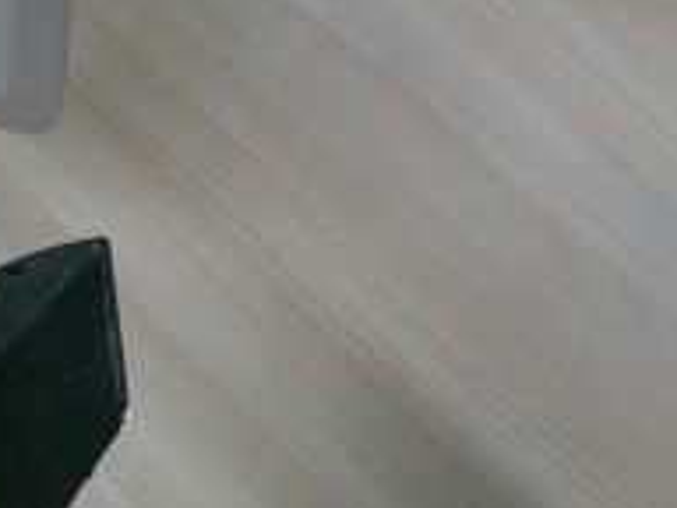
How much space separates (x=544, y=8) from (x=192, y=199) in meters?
0.101

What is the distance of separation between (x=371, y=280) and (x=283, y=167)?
3.5 centimetres

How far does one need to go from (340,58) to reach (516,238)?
6.3 cm

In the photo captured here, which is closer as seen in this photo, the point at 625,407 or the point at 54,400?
the point at 54,400

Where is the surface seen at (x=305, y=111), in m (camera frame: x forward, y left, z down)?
(0.188, 0.008, -0.035)

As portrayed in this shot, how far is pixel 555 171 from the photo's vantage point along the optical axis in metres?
0.179

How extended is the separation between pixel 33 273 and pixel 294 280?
0.311 ft

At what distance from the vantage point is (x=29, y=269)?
0.085 m

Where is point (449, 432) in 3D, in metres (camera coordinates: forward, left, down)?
(0.164, -0.024, 0.038)

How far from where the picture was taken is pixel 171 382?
0.563ft

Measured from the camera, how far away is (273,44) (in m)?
0.194

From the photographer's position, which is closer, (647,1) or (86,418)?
(86,418)

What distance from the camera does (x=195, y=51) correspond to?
0.638 feet

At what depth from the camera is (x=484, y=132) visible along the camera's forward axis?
0.183 m

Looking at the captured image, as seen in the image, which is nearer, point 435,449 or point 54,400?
point 54,400

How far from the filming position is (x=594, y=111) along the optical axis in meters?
0.183

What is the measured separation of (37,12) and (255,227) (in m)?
0.066

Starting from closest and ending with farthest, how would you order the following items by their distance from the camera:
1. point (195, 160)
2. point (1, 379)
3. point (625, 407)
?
point (1, 379) → point (625, 407) → point (195, 160)

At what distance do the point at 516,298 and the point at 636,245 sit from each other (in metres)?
0.031

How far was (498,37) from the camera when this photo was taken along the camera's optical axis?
191 mm

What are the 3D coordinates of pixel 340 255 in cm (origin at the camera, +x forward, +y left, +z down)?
(17.7, -0.1, 0.0)

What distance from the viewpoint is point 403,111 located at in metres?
0.186

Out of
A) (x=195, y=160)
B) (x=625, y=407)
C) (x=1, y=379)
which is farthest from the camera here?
(x=195, y=160)
